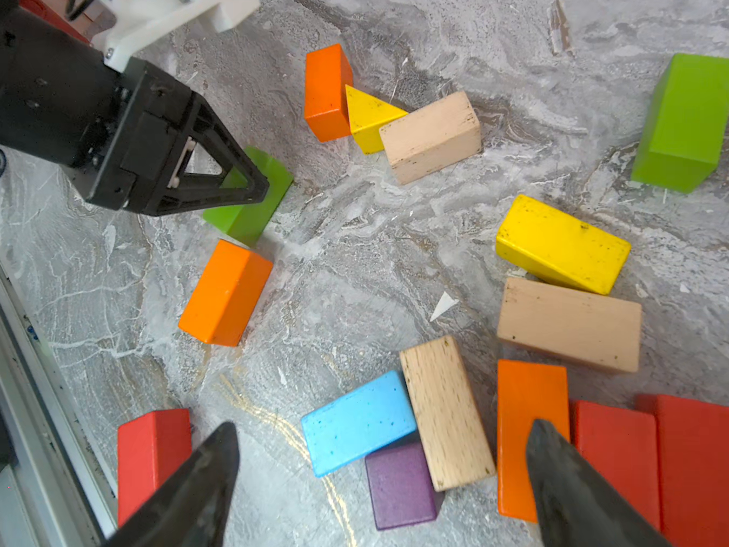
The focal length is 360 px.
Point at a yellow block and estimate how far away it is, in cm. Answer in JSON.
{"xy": [574, 255], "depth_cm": 18.2}
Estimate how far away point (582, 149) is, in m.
0.227
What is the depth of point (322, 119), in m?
0.262
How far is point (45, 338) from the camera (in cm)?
30.2
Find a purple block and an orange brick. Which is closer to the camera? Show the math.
Purple block: pixel (404, 498), depth ≈ 16.9 cm
Orange brick: pixel (231, 284), depth ≈ 23.4 cm
Compare the depths: 16.9 < 23.4
Closer to the camera: purple block
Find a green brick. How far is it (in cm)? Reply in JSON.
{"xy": [682, 142], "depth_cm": 18.3}
